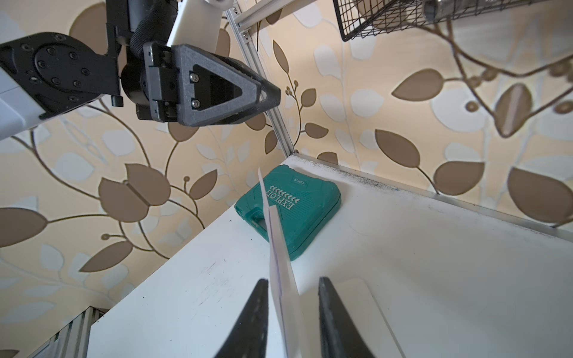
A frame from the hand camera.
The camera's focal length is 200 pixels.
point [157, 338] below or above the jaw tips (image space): below
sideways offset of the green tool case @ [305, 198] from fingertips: right: 0.031 m
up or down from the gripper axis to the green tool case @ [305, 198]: down
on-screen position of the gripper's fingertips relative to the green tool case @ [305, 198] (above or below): below
